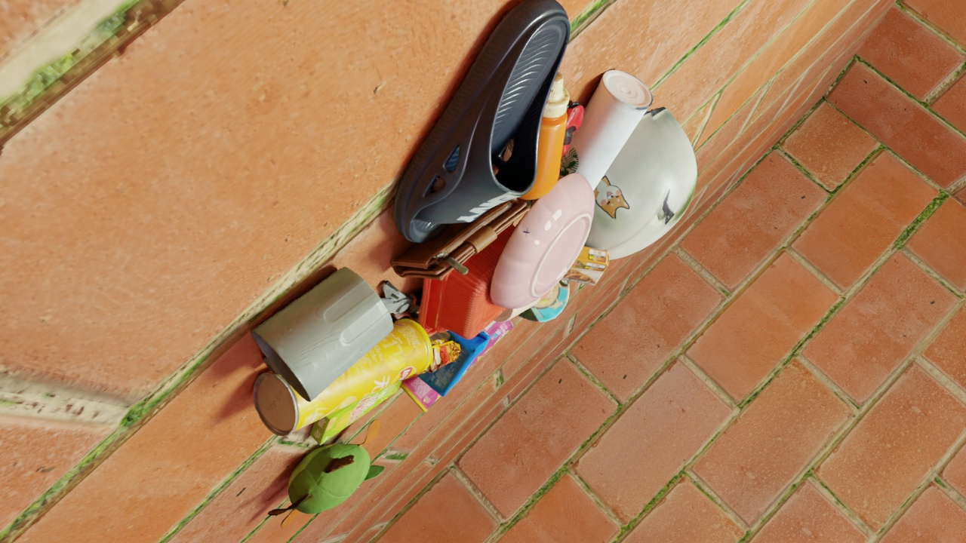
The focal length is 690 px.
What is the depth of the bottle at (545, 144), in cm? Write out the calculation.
Edge pixels: (562, 75), (527, 200)
True span parallel to the image plane ≈ 13.5 cm
Span in the image = √((562 − 527)² + (200 − 75)²) = 130 px
Distance = focal length × true span / span in the image = 690 × 13.5 / 130 = 71.7 cm
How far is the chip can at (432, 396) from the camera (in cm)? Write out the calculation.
Edge pixels: (420, 408), (511, 321)
True span parallel to the image plane ≈ 21.4 cm
Span in the image = √((511 − 420)² + (408 − 321)²) = 126 px
Distance = focal length × true span / span in the image = 690 × 21.4 / 126 = 117.2 cm
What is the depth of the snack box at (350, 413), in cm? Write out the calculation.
Edge pixels: (315, 441), (399, 381)
True span parallel to the image plane ≈ 15.2 cm
Span in the image = √((399 − 315)² + (441 − 381)²) = 103 px
Distance = focal length × true span / span in the image = 690 × 15.2 / 103 = 101.8 cm
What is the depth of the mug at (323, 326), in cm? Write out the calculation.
Edge pixels: (274, 372), (371, 287)
True span parallel to the image plane ≈ 12.3 cm
Span in the image = √((371 − 274)² + (372 − 287)²) = 129 px
Distance = focal length × true span / span in the image = 690 × 12.3 / 129 = 65.8 cm
